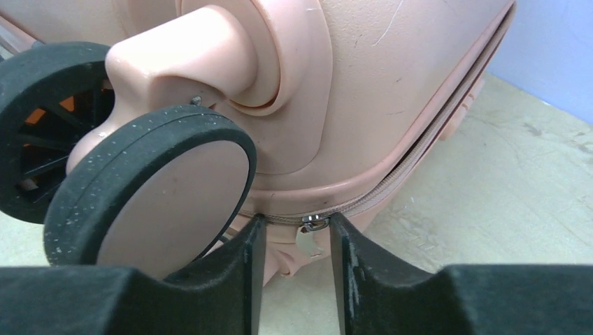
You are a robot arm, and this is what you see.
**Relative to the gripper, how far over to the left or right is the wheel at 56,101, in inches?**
left: 2.2

